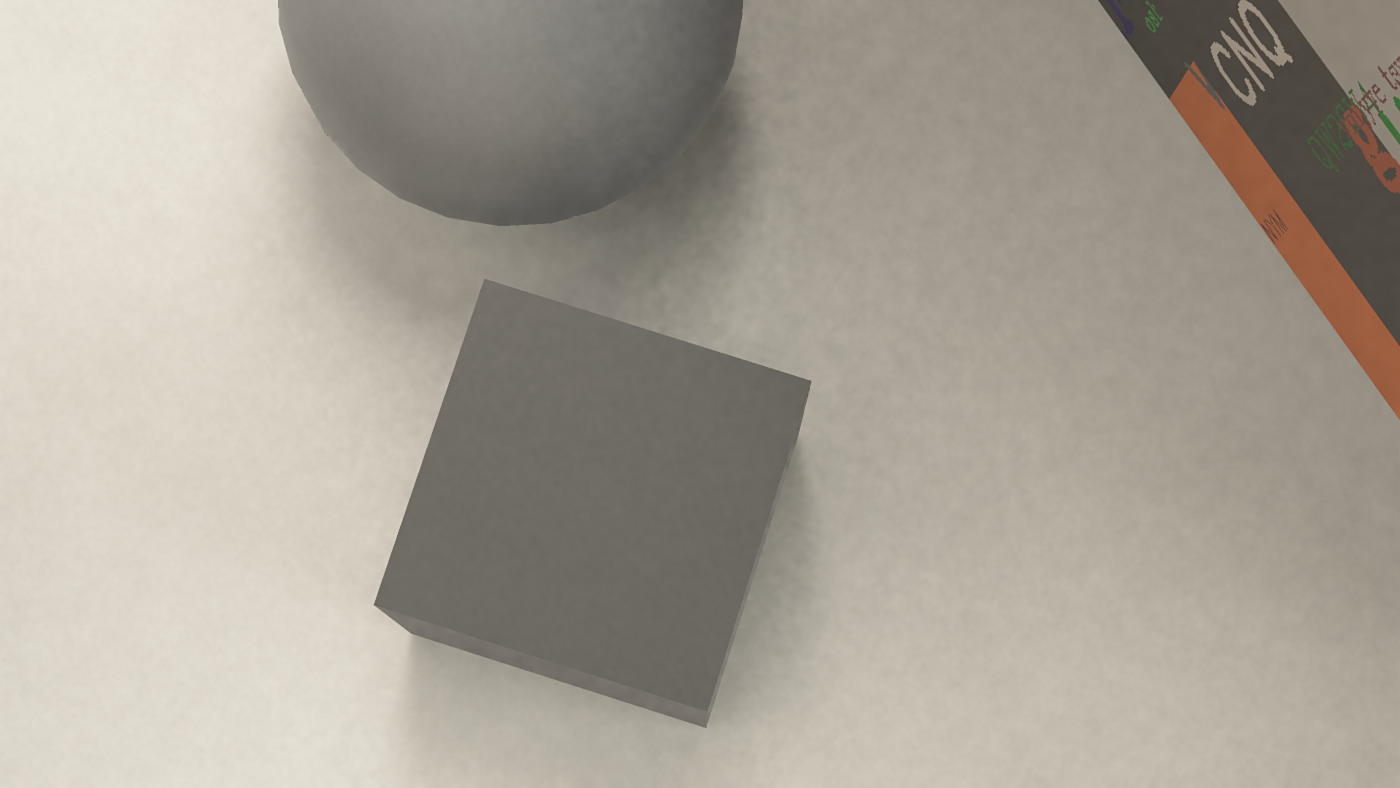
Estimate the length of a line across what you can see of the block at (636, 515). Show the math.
Physical size ≈ 4.0 cm
Edge pixels: (426, 449), (760, 555)
Size in the image = sqrt((760 - 426)^2 + (555 - 449)^2) = 350 px
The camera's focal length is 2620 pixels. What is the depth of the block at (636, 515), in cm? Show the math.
Depth = focal length * physical size / size in the image = 2620 * 4.0 / 350 = 29.9 cm
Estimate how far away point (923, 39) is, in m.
0.349
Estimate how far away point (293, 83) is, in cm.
34.8
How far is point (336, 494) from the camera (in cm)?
33.9
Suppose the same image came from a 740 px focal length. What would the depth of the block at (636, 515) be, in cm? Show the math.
Depth = focal length * physical size / size in the image = 740 * 4.0 / 350 = 8.5 cm
